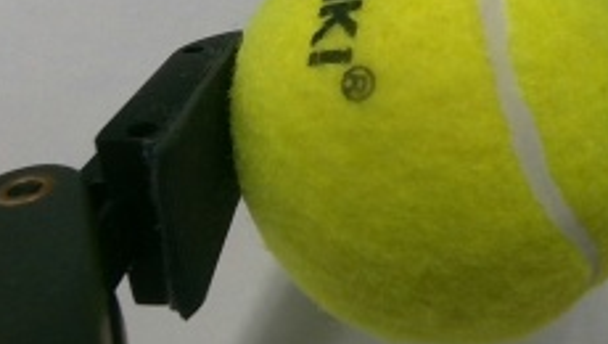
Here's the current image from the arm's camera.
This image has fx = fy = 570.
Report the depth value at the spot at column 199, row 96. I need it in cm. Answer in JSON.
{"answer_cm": 8.8}
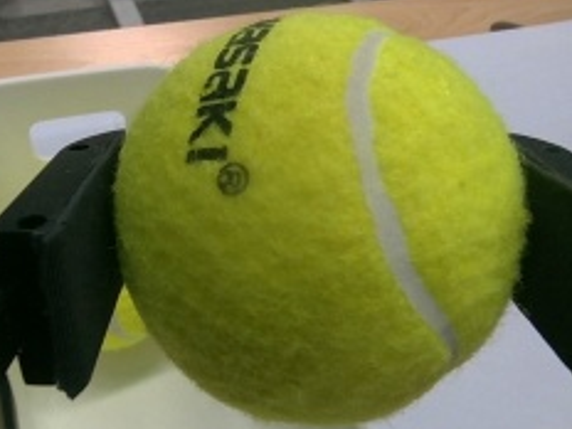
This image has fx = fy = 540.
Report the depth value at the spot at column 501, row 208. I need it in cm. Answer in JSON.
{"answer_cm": 8.2}
